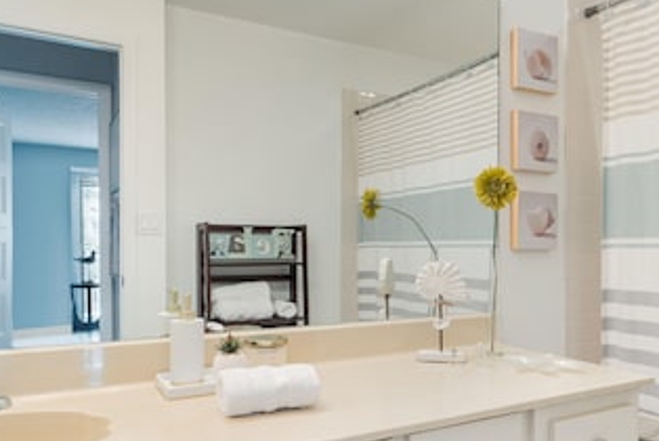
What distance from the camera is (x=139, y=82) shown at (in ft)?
4.46

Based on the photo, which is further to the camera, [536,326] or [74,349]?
[536,326]

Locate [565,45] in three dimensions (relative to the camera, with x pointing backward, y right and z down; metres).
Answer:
(-1.94, 0.87, -0.64)

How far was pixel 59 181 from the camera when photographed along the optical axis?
1.28 meters

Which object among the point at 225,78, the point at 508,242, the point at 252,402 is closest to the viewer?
the point at 252,402

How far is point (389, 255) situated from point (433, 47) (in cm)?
70

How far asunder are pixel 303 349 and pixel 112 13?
97 cm

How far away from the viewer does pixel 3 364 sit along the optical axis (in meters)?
1.17

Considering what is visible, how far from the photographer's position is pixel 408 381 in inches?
51.1

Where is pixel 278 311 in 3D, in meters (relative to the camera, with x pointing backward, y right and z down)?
(-1.49, -0.14, 0.26)

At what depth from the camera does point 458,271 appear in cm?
166

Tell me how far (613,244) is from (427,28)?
1.04 m

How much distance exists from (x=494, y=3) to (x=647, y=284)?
1.11 meters

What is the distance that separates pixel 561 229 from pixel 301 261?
1.00 metres

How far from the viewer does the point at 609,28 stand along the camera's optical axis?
1979mm

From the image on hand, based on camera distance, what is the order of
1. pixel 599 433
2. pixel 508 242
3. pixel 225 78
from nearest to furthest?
1. pixel 599 433
2. pixel 225 78
3. pixel 508 242

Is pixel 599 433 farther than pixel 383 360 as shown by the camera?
No

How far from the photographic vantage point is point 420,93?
69.3 inches

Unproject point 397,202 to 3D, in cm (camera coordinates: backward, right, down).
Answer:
(-171, 23, -5)

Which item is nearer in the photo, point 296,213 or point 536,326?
point 296,213

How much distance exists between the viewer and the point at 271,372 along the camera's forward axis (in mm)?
1049

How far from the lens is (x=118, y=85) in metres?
1.34

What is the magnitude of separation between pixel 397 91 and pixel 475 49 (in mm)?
338
